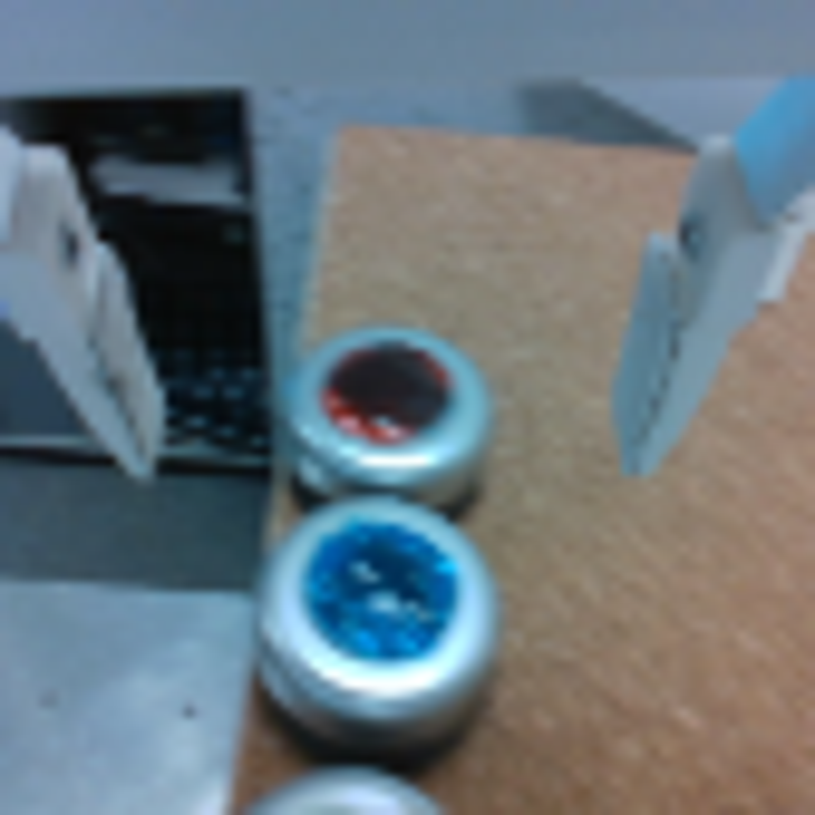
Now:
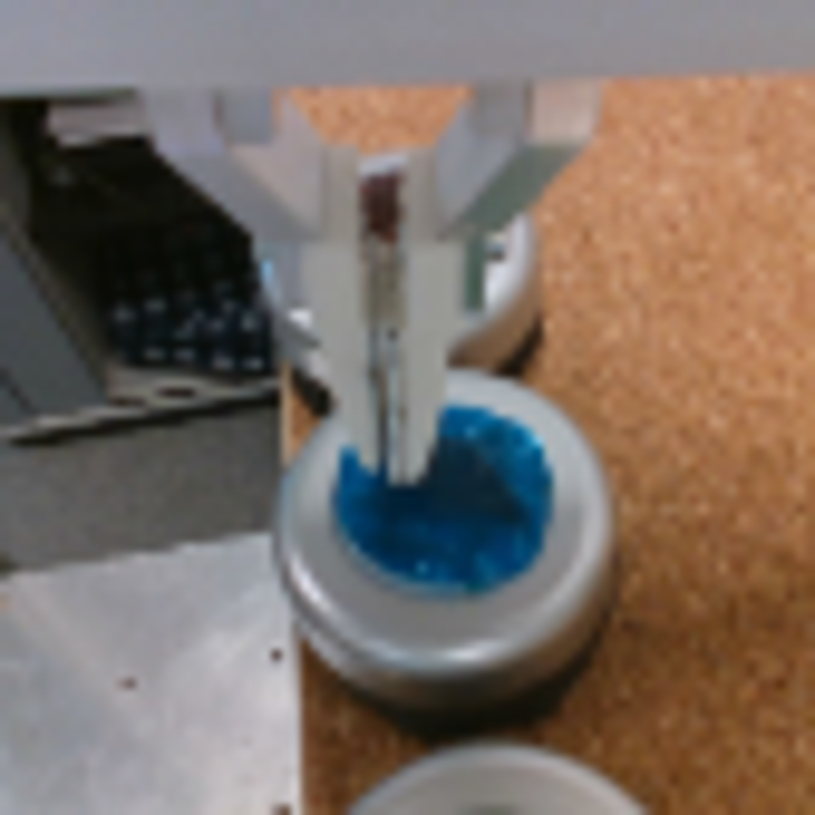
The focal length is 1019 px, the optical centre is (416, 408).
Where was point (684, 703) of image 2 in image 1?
[512, 785]
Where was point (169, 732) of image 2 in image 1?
[76, 755]
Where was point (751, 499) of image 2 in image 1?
[600, 651]
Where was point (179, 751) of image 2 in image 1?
[80, 775]
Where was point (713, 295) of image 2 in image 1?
[614, 494]
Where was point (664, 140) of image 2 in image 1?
[611, 367]
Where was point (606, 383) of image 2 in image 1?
[519, 539]
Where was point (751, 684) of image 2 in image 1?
[563, 782]
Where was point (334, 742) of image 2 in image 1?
[255, 753]
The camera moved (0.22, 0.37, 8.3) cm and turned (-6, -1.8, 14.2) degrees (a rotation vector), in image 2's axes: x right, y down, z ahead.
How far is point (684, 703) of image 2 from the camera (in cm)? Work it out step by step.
In image 1: (512, 785)
Lens distortion: small
Without the rotation = (512, 785) rotated by (6, 1.8, -14.2) degrees = (615, 633)
Disparity in y = 633 − 703 = -70 px
Pixels from centre = 633 − 408 = 225 px
Depth = (focal length × move down − pixels from centre × move ahead) / disparity = (1019 × 0.37 − 225 × 8.3) / (-70) = (377.03 − 1867.5) / (-70) = -1490.47 / (-70) = 21.3 cm
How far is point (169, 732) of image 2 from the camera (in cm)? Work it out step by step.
In image 1: (76, 755)
Lens distortion: small
Without the rotation = (76, 755) rotated by (6, 1.8, -14.2) degrees = (200, 703)
Disparity in x = 200 − 169 = 31 px
Pixels from centre = 200 − 416 = -216 px
Depth = (focal length × move right − pixels from centre × move ahead) / disparity = (1019 × 0.22 − (-216) × 8.3) / 31 = (224.18 − (-1792.8)) / 31 = 2016.98 / 31 = 65.1 cm
